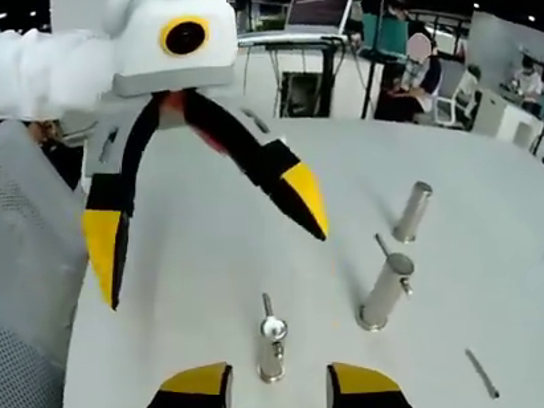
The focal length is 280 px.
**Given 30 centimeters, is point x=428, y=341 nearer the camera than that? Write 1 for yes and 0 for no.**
1

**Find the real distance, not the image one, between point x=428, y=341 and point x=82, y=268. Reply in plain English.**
The actual distance between point x=428, y=341 and point x=82, y=268 is close to 33.0 centimeters.

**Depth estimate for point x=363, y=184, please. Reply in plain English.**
The camera is separated from point x=363, y=184 by 36.0 centimeters.

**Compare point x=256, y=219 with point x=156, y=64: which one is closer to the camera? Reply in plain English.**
For point x=256, y=219 versus point x=156, y=64, closer to the camera is point x=156, y=64.

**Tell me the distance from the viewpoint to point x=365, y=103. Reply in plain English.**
Point x=365, y=103 sits 174.9 centimeters from the camera.

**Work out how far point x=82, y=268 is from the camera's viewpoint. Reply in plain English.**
The distance between the lens and point x=82, y=268 is 23.9 centimeters.

